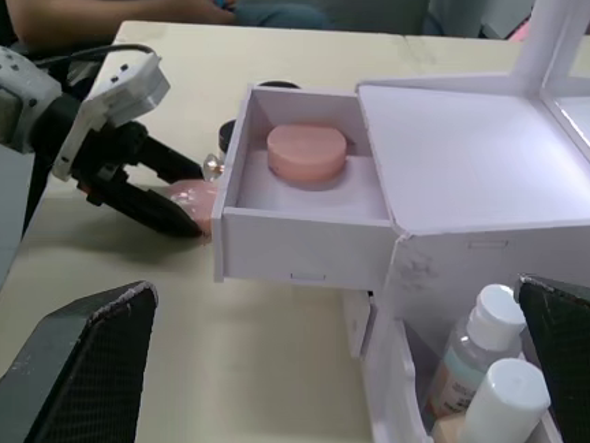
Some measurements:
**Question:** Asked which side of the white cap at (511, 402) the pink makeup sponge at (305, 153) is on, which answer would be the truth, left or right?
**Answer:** left

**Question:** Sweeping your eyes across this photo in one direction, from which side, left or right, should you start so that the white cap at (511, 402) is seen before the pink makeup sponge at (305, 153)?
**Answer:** right

